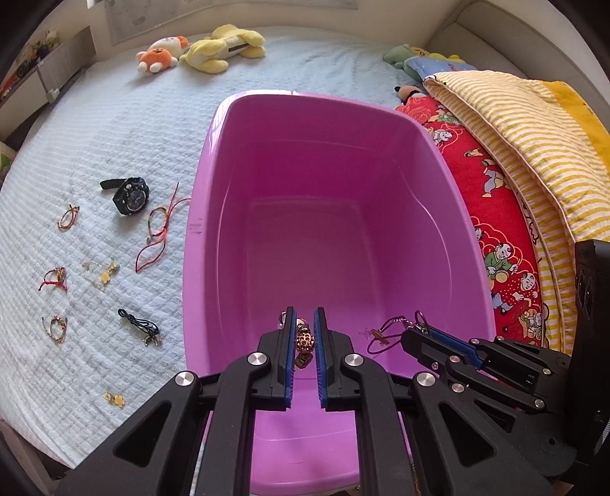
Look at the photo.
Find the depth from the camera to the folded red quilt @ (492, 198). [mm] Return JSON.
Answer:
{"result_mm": 213}
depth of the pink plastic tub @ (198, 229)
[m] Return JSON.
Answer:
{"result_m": 0.141}
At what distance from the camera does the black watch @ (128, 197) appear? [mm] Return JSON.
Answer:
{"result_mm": 282}
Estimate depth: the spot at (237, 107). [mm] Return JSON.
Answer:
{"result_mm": 196}
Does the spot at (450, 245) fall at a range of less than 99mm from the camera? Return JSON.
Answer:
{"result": false}
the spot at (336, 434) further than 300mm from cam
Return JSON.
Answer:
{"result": false}
